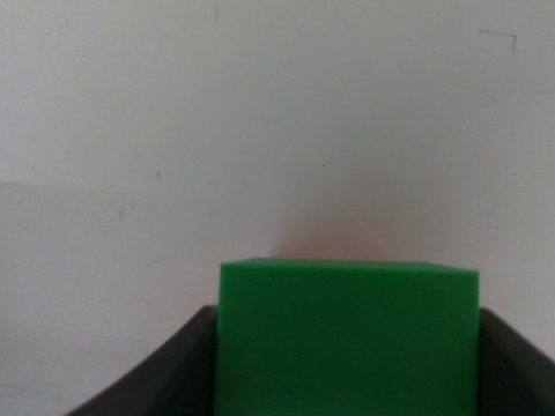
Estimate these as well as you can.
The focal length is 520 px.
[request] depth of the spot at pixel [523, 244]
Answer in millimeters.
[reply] Somewhere near 193 millimeters.
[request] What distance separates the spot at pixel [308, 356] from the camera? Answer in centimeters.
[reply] 9.8 centimeters or so.
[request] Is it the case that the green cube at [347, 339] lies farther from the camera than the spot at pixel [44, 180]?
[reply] No.
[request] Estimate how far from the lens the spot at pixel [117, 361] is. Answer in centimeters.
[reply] I'd say 19.3 centimeters.
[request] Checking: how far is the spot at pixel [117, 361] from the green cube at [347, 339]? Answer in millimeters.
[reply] Somewhere around 122 millimeters.
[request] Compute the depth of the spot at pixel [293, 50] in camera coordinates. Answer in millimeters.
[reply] 200 millimeters from the camera.
